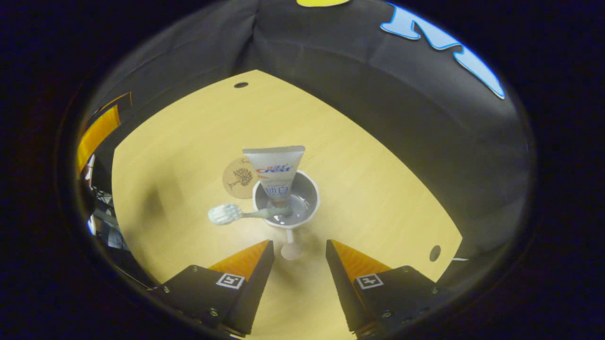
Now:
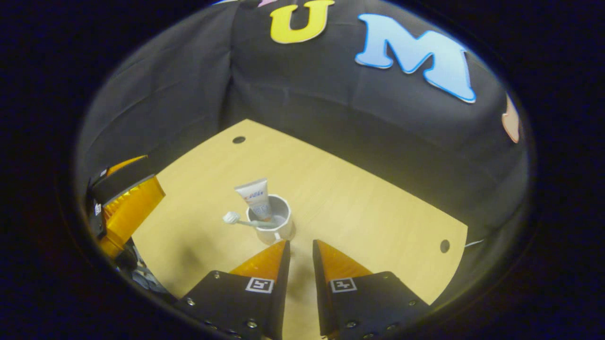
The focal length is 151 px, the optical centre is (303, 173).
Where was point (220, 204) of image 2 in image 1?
[196, 142]
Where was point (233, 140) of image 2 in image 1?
[235, 85]
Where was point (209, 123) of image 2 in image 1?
[217, 72]
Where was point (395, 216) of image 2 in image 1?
[393, 194]
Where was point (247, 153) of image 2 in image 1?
[246, 96]
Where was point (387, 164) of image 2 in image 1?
[397, 134]
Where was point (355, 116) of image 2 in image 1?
[371, 76]
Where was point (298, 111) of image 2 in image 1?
[310, 65]
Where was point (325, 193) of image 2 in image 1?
[317, 146]
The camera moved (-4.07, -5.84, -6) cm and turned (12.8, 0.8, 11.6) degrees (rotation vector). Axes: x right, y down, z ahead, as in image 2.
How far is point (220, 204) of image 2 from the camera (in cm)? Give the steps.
In image 1: (196, 142)
Lens distortion: too large to triangulate
Depth: about 34.6 cm
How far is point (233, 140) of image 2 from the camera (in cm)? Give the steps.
In image 1: (235, 85)
Lens distortion: too large to triangulate
Depth: about 57.6 cm
